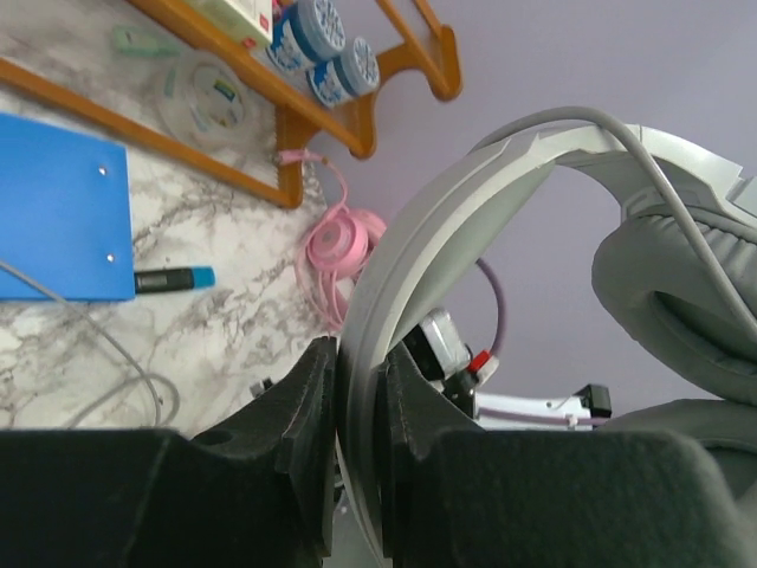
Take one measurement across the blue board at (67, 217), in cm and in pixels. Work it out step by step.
True size ≈ 15.8 cm
Edges: (67, 130), (67, 297)
Apparent size = 297 - 130 = 167 px
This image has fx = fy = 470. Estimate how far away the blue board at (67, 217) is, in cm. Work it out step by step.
Distance = focal length × true size / apparent size = 470 × 15.8 / 167 = 44.5 cm
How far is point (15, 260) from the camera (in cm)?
37.9
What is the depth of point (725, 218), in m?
0.144
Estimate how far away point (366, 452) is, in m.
0.120
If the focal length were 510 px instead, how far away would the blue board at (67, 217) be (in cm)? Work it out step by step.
Distance = focal length × true size / apparent size = 510 × 15.8 / 167 = 48.3 cm
